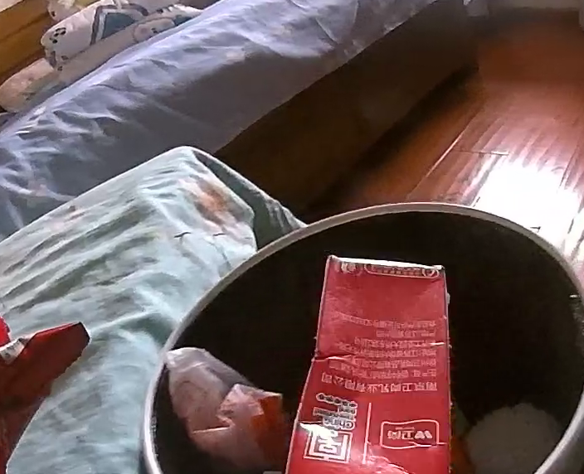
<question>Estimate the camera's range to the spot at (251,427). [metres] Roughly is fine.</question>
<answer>0.22 m</answer>
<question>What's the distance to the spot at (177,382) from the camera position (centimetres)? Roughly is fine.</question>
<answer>23 cm</answer>
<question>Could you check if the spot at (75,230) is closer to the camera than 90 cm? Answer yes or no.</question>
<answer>yes</answer>
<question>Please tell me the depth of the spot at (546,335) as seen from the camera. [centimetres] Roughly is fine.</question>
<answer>22 cm</answer>
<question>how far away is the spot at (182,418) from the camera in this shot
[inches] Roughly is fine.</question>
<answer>9 in</answer>
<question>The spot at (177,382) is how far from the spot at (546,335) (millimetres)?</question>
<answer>175 mm</answer>
